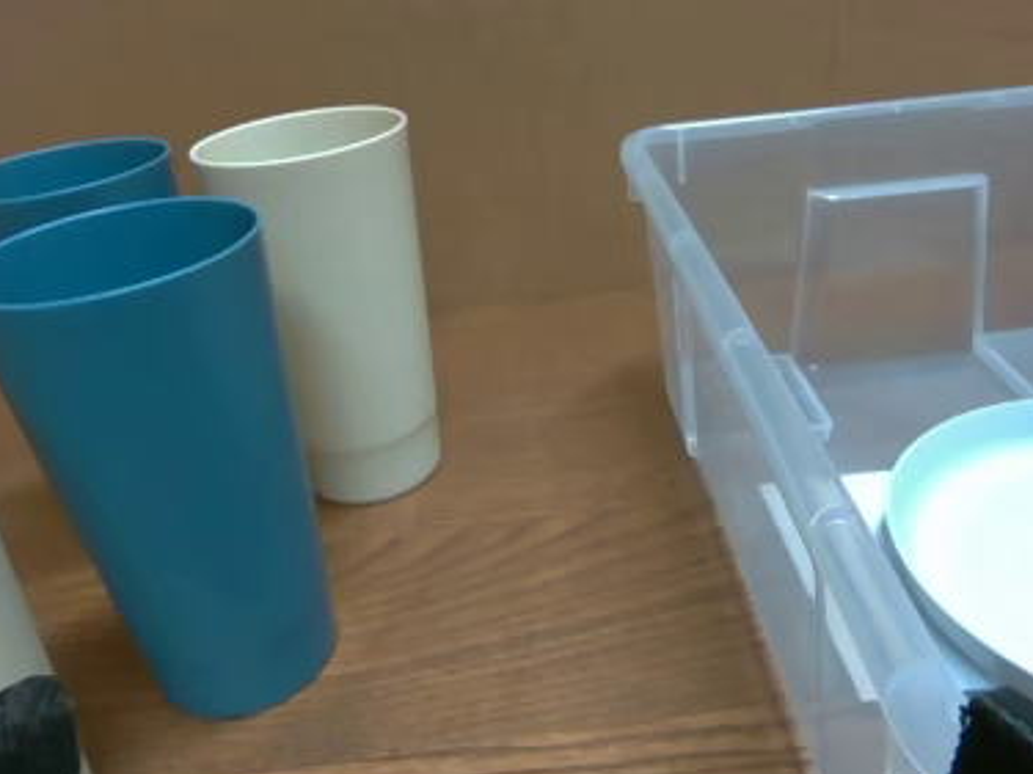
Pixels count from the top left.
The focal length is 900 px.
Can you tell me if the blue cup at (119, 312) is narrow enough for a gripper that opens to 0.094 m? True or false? True
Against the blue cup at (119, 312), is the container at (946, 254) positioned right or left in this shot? Right
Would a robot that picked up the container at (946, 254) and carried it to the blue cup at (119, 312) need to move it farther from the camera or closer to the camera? Closer
